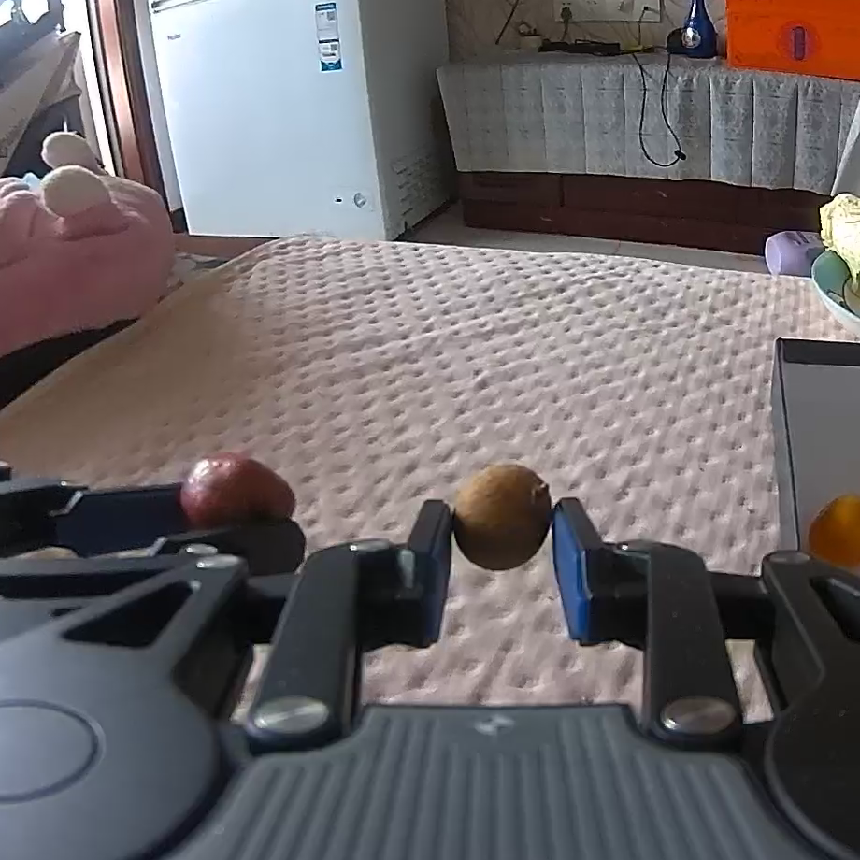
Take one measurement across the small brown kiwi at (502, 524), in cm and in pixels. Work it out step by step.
Real span ≈ 2.3 cm
Edges: (502, 464), (502, 569)
Span in pixels = 569 − 464 = 105 px
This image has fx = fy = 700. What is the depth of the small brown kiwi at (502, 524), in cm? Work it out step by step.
Depth = focal length × real span / span in pixels = 700 × 2.3 / 105 = 15.3 cm
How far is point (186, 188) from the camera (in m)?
2.166
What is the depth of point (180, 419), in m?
0.438
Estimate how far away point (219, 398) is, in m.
0.460
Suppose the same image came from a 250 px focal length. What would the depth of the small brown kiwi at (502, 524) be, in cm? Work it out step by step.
Depth = focal length × real span / span in pixels = 250 × 2.3 / 105 = 5.5 cm
